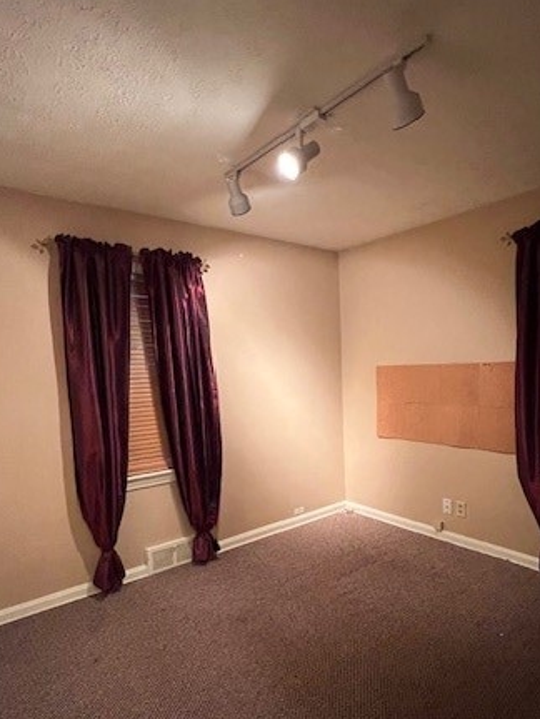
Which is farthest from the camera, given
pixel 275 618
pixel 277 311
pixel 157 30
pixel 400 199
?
pixel 277 311

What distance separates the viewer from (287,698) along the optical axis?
173cm

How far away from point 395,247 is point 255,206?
4.34ft

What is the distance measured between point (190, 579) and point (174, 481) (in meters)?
0.67

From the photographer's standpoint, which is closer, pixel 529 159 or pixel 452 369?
pixel 529 159

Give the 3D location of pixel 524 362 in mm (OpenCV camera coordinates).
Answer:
(1595, 33, 2735)

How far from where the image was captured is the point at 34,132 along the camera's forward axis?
207 centimetres

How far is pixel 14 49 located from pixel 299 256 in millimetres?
2583

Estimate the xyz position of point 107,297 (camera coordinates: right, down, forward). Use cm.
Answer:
(-100, -37, 281)

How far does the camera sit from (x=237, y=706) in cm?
170

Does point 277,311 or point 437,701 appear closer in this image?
point 437,701

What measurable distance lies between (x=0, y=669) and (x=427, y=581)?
2.38 m

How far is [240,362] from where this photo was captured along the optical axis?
137 inches

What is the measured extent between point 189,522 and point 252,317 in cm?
164

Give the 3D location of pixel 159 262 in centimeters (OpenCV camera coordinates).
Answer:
(-73, -62, 303)

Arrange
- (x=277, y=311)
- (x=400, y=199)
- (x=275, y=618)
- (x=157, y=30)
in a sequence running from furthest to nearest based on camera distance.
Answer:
1. (x=277, y=311)
2. (x=400, y=199)
3. (x=275, y=618)
4. (x=157, y=30)

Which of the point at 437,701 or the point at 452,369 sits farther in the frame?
the point at 452,369

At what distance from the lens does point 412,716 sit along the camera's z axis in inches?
63.1

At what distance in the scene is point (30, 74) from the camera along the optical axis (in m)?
1.69

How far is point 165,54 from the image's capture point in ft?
5.32

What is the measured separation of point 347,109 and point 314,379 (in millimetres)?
2345

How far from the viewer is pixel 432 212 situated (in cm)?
322

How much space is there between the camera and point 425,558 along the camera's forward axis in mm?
2987
